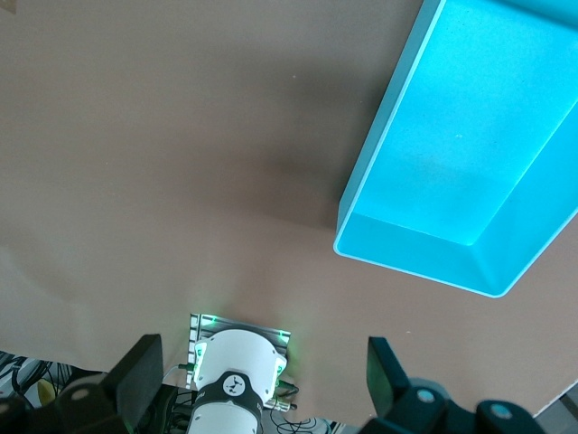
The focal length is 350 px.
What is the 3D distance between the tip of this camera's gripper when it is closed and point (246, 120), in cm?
35.7

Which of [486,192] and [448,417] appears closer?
[448,417]

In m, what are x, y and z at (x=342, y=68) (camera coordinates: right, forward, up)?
(0.062, 0.419, 0.181)

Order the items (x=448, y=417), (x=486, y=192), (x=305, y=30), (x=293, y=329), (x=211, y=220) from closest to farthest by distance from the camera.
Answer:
(x=448, y=417) < (x=305, y=30) < (x=486, y=192) < (x=211, y=220) < (x=293, y=329)

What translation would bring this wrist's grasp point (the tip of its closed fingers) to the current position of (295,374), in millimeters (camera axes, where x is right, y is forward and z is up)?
(21, 587, -277)

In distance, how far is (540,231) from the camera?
41.8 centimetres

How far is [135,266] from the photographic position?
618mm

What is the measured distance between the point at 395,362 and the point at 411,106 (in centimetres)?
38.1

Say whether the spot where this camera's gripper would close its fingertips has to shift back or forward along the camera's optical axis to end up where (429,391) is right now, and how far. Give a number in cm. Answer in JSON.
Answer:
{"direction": "back", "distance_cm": 5.8}

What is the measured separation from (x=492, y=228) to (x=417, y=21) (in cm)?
30.3

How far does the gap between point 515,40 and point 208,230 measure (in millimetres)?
476

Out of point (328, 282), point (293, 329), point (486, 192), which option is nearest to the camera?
point (486, 192)

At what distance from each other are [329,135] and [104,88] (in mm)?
301

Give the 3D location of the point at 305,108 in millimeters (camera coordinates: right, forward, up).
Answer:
(19, 448, 141)

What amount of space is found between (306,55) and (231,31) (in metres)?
0.09

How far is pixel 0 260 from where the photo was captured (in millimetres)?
636

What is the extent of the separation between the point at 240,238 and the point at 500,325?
490 mm

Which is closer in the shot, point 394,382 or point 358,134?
point 394,382

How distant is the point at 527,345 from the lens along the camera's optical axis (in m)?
0.65

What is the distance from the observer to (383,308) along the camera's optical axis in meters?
0.63

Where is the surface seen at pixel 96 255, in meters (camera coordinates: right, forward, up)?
(-0.344, 0.612, -0.065)

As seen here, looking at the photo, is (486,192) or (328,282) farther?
(328,282)

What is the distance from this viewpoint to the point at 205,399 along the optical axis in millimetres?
571

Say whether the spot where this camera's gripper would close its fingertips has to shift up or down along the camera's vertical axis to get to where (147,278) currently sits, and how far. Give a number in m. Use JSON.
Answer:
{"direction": "down", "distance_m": 0.048}

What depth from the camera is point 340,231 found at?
1.398 feet

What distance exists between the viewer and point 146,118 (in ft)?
1.55

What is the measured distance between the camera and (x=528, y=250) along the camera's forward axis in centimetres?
42.8
